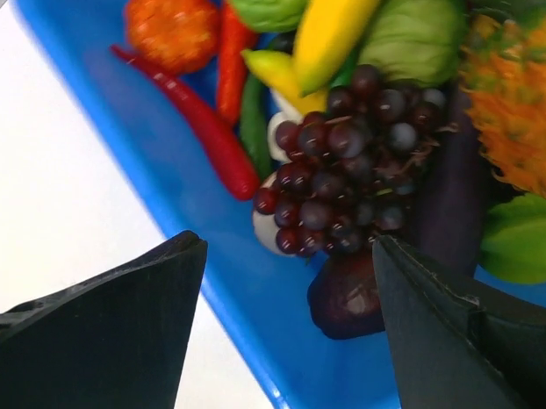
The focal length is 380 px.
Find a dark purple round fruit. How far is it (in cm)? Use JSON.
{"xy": [267, 194], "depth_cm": 26.2}
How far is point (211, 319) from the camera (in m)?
0.38
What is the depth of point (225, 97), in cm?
32.2
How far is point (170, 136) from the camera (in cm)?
28.7
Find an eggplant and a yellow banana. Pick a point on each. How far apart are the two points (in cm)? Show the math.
Eggplant: pixel (453, 200), depth ≈ 23.2 cm
Yellow banana: pixel (341, 7), depth ≈ 21.2 cm
Offset in the image plane ≈ 13.0 cm
Depth offset = 23.2 - 21.2 = 2.0 cm
Straight-line distance = √(offset in the image plane² + depth offset²) = √(13.0² + 2.0²) = 13.2 cm
